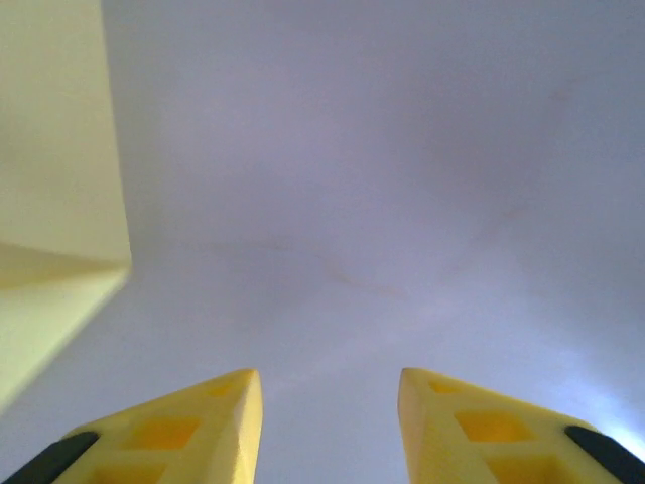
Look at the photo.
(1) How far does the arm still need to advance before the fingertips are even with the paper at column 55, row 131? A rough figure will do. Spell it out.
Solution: Two inches.
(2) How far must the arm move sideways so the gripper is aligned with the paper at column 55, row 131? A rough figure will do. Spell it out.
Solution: Three inches left.
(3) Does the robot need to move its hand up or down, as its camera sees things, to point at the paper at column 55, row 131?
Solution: Up.
